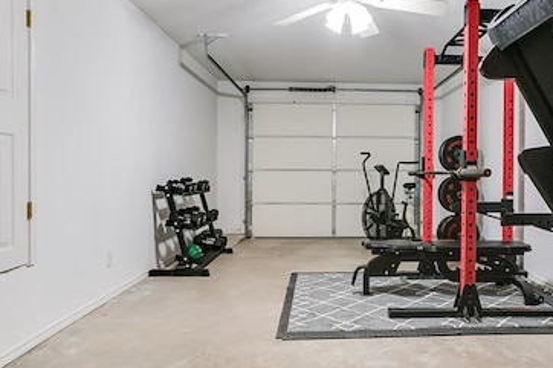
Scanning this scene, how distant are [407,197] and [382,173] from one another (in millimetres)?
1401

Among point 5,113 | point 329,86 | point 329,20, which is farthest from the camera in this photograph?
point 329,86

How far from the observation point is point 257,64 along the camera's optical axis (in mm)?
6500

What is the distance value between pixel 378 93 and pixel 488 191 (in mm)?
2974

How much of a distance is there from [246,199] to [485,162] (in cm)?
417

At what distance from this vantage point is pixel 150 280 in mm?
4719

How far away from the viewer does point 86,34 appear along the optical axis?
3570 millimetres

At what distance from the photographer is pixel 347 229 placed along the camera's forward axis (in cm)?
765

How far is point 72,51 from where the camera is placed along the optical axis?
3383 millimetres

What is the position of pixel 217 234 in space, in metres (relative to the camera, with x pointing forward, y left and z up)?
(6.12, 0.77, -0.70)

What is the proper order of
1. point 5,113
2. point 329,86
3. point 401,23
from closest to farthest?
1. point 5,113
2. point 401,23
3. point 329,86

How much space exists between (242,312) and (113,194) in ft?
5.34

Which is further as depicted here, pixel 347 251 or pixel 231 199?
pixel 231 199

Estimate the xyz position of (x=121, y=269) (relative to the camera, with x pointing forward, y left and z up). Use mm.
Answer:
(4281, 1413, -799)

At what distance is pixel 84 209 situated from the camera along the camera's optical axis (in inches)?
142

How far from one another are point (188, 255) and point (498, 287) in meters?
3.37

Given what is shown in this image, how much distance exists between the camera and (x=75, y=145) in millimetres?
3465

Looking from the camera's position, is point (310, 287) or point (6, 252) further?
point (310, 287)

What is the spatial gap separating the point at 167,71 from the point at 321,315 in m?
3.56

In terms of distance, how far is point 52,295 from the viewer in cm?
320

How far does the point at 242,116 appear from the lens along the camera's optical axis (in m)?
7.79

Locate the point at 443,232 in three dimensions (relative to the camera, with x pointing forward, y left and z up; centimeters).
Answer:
(480, -202, -59)

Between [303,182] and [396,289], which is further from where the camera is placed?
[303,182]
